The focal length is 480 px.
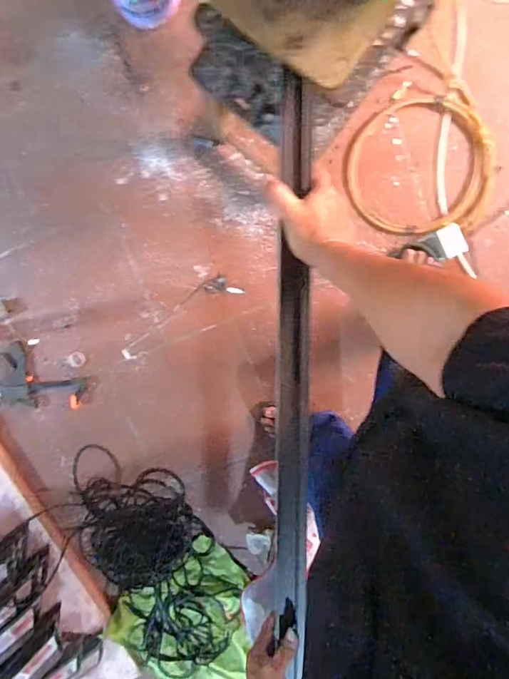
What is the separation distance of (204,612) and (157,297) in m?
0.952

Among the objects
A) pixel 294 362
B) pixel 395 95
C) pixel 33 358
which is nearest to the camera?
pixel 294 362

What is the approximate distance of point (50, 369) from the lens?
1355 millimetres

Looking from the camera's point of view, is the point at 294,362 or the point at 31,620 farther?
the point at 31,620

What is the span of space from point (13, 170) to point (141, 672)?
152.0 cm

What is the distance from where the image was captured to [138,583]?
1439 mm

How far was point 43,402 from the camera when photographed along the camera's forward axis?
1367 millimetres

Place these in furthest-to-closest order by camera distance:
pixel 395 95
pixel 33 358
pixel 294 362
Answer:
pixel 33 358, pixel 395 95, pixel 294 362

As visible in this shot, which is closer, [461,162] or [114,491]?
[461,162]

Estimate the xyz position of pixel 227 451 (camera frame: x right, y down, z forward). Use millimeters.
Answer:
(-78, 327, 1398)

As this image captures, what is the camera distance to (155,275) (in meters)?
1.339

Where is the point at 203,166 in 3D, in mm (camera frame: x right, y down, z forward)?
(-137, -465, 1282)

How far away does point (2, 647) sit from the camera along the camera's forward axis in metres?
1.309

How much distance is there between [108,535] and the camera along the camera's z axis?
4.686 ft

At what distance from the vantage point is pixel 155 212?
1.310 m

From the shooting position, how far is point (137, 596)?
1.439 m

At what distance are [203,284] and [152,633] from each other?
1.063m

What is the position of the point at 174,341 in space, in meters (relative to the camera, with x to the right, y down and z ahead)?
(-0.230, 0.007, 1.368)

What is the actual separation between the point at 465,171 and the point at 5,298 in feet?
4.267

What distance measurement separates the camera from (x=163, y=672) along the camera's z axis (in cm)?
144.7

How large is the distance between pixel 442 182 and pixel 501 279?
0.313 m

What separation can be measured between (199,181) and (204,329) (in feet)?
1.328
